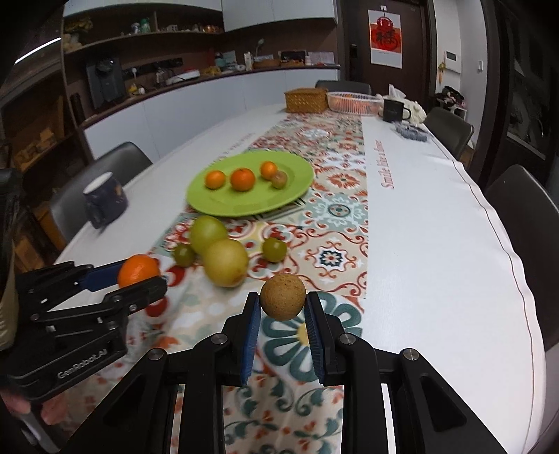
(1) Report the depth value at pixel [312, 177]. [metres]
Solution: 0.329 m
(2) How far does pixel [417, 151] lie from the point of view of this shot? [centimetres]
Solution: 46.5 cm
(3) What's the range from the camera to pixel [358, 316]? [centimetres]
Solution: 18.6 cm
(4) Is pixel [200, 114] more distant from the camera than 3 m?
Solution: no
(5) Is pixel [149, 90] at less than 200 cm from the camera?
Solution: yes
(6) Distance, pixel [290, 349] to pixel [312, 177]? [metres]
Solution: 0.254 m
